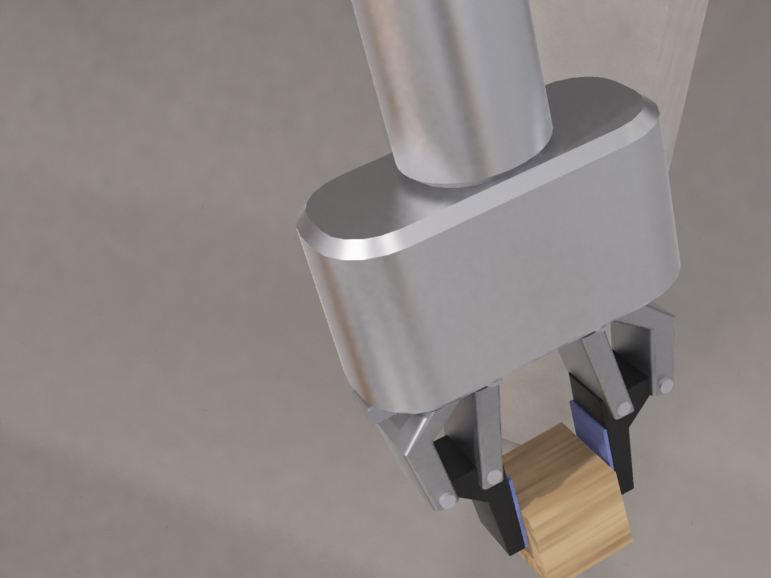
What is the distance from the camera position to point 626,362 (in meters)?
0.364

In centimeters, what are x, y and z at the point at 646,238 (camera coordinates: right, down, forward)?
(6.8, -1.3, 31.5)

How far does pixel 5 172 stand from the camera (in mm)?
2105

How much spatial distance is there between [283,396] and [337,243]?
1449mm

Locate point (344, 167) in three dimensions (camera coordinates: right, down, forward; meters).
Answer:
(-0.072, -0.216, 2.159)

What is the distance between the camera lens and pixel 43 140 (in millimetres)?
2184

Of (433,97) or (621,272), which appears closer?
(433,97)

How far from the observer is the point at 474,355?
30.7 centimetres

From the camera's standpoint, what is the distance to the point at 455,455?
0.348 metres

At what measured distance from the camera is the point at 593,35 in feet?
4.120

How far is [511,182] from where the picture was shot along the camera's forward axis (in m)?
0.293

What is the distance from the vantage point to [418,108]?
0.929ft

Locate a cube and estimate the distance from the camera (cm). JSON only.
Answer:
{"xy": [566, 503], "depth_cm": 35.4}

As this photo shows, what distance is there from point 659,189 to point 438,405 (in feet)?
0.261

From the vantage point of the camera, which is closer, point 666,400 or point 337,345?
point 337,345

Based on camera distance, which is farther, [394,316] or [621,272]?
[621,272]

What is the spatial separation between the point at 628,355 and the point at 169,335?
4.927ft

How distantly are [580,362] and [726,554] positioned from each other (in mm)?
1292
